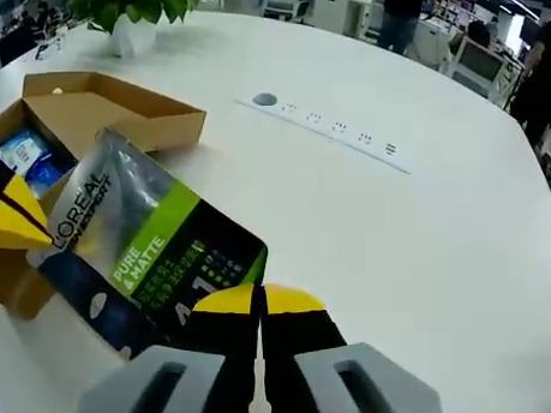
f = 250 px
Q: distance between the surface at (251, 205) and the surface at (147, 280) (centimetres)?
That's roughly 14 cm.
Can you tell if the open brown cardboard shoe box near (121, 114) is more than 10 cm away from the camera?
yes
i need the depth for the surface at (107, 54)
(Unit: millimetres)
It's 524 mm away.
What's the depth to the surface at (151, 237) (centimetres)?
I'd estimate 14 cm.
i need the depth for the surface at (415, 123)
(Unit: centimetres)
Approximately 40 cm.
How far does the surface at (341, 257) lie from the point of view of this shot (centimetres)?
About 23 cm.
